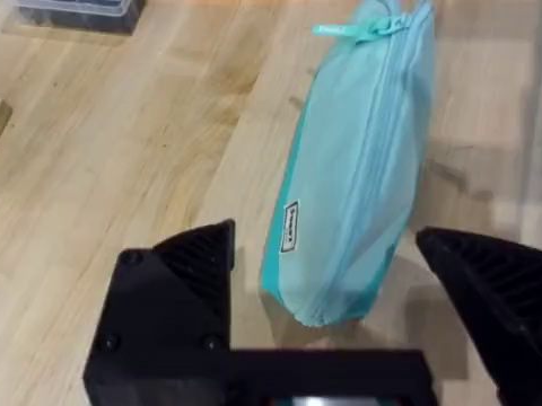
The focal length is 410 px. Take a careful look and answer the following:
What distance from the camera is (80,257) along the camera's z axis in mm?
304

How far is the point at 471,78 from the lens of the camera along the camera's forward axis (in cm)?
36.4

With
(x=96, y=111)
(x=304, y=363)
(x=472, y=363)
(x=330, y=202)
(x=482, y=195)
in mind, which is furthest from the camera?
(x=96, y=111)

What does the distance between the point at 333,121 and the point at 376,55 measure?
5.0cm

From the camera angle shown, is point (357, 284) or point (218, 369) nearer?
point (218, 369)

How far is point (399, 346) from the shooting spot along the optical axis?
0.28 metres

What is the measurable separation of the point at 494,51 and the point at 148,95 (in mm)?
304

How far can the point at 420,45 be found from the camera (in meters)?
0.27

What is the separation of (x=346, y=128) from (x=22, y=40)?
1.131 ft

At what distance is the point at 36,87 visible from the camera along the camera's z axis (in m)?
0.37

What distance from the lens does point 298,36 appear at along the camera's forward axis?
38.6cm

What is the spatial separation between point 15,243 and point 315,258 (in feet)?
0.78

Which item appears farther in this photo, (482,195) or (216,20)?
(216,20)

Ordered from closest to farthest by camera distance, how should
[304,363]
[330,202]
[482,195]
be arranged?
1. [304,363]
2. [330,202]
3. [482,195]

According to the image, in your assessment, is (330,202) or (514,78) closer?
(330,202)

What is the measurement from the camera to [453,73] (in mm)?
366

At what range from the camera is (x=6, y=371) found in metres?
0.27

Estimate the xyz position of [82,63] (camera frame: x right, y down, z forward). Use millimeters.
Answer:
(-179, -133, 379)

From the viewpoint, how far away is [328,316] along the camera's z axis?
0.826 ft

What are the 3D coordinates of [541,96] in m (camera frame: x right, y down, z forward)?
(0.219, -0.087, 0.356)

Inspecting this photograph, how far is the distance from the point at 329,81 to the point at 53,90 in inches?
9.96

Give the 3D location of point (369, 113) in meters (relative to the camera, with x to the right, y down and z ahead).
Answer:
(0.058, -0.053, 0.251)

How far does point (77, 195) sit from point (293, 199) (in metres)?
0.18
